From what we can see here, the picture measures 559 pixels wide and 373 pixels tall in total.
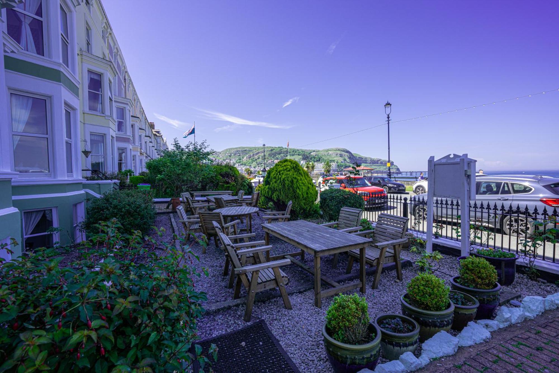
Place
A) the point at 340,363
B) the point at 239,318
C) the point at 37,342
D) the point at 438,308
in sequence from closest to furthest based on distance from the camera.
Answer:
the point at 37,342
the point at 340,363
the point at 438,308
the point at 239,318

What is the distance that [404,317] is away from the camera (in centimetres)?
267

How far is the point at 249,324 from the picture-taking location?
3.08 m

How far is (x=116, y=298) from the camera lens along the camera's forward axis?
4.17ft

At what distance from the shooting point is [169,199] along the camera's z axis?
13086 mm

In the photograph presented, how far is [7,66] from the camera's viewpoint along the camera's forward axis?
509cm

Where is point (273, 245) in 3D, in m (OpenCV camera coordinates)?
(-0.16, 1.45, 6.38)

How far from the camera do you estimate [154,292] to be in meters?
1.44

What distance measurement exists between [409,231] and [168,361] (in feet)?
21.4

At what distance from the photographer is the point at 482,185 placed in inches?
295

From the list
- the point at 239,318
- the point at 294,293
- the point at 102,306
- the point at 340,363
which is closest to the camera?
the point at 102,306

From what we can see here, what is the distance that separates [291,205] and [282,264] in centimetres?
414

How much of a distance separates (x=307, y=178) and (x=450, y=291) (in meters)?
6.25

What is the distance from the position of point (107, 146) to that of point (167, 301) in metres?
14.2

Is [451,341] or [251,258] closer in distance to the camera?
[451,341]

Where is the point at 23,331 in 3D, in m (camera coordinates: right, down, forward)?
(-1.20, 0.68, 1.20)

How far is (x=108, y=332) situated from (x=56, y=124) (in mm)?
6849

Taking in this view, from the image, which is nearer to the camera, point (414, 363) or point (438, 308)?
point (414, 363)

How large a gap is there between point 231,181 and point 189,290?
45.9ft

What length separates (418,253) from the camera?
5750mm

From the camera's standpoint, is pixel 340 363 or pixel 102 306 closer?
pixel 102 306

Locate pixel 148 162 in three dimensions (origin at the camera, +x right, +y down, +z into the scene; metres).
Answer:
(-7.31, -1.36, 14.38)

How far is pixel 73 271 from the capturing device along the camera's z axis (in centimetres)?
134
